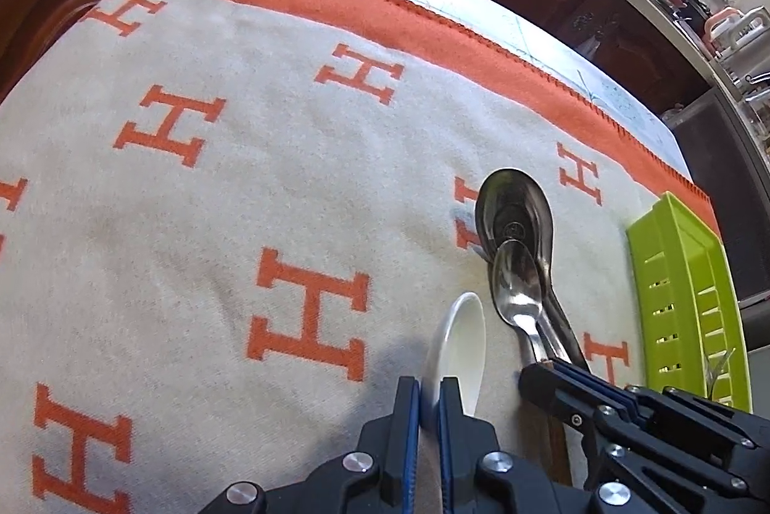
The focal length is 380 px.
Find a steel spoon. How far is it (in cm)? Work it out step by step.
Position in the image: (516, 287)
Opposite edges: (494, 302), (541, 298)
Size in the image = sqrt((541 - 494)^2 + (302 - 298)^2) = 47 px
Real size: about 2.3 cm
Distance from the camera = focal length * real size / size in the image = 380 * 2.3 / 47 = 18.6 cm
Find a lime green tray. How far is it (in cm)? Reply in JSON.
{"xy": [687, 304], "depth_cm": 20.0}
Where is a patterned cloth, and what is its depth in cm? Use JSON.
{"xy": [211, 223], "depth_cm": 12.9}
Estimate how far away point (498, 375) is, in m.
0.166
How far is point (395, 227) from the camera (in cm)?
16.7
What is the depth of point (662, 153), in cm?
40.1
